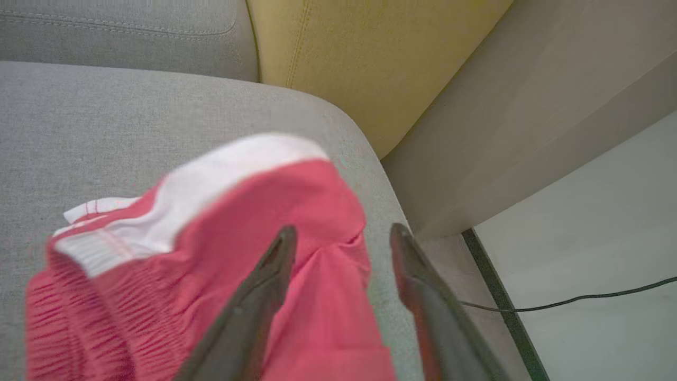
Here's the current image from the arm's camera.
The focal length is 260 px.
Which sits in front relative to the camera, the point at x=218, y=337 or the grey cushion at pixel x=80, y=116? the point at x=218, y=337
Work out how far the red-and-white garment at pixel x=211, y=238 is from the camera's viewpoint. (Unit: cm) roughly 14.5 cm
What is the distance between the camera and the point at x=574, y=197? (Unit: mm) roughly 541 mm
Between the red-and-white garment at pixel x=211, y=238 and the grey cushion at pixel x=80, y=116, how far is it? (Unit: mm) roughly 147 mm
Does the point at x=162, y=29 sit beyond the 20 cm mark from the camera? yes
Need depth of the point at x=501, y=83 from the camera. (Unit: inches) roughly 15.4 in
